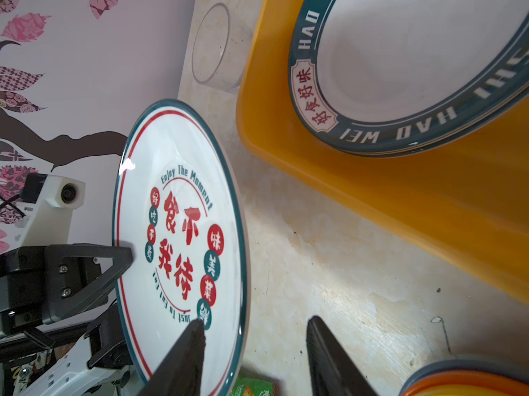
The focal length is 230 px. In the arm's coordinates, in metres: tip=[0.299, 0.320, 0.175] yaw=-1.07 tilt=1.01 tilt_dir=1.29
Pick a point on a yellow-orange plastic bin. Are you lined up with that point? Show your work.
Yellow-orange plastic bin: at (491, 199)
Going straight down, the gripper lands at: (391, 282)
Gap right in the picture ≈ 0.068 m
Gap up in the picture ≈ 0.058 m
Picture right, in the arm's axes = (cos(yaw), sin(yaw)) = (cos(-1.07), sin(-1.07)) = (0.480, -0.877)
Picture up, in the arm's axes = (-sin(yaw), cos(yaw)) = (0.877, 0.480)
Move = gap right × picture right + gap up × picture up = 0.068 × (0.480, -0.877) + 0.058 × (0.877, 0.480) = (0.084, -0.032) m
Target = tip + move = (0.299, 0.320) + (0.084, -0.032) = (0.383, 0.288) m
Length of the move = √(0.084² + (-0.032)²) = 0.090 m
Lined up (within 0.02 m)? 0.090 ≥ 0.02, so no
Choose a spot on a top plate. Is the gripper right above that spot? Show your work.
Top plate: at (405, 72)
Going straight down, the gripper lands at: (391, 282)
Gap right in the picture ≈ 0.037 m
Gap up in the picture ≈ 0.149 m
Picture right, in the arm's axes = (cos(yaw), sin(yaw)) = (cos(-1.07), sin(-1.07)) = (0.480, -0.877)
Picture up, in the arm's axes = (-sin(yaw), cos(yaw)) = (0.877, 0.480)
Move = gap right × picture right + gap up × picture up = 0.037 × (0.480, -0.877) + 0.149 × (0.877, 0.480) = (0.148, 0.039) m
Target = tip + move = (0.299, 0.320) + (0.148, 0.039) = (0.447, 0.359) m
Length of the move = √(0.148² + 0.039²) = 0.153 m
Lined up (within 0.02 m)? 0.153 ≥ 0.02, so no
